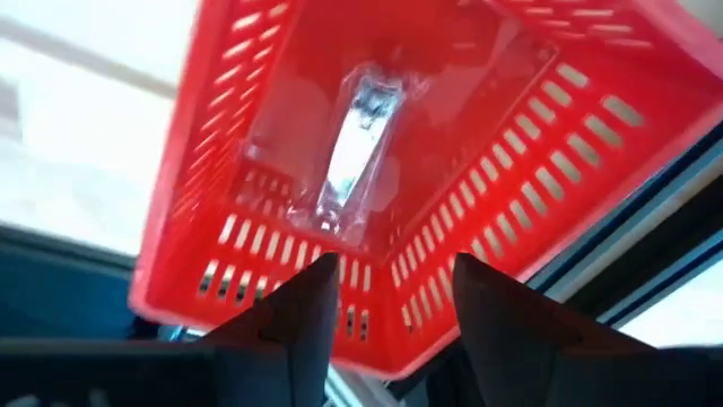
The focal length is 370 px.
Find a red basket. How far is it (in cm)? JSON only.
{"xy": [542, 147], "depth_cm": 12.6}
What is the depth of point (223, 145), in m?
0.121
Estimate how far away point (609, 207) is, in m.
0.101
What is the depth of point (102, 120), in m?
0.144
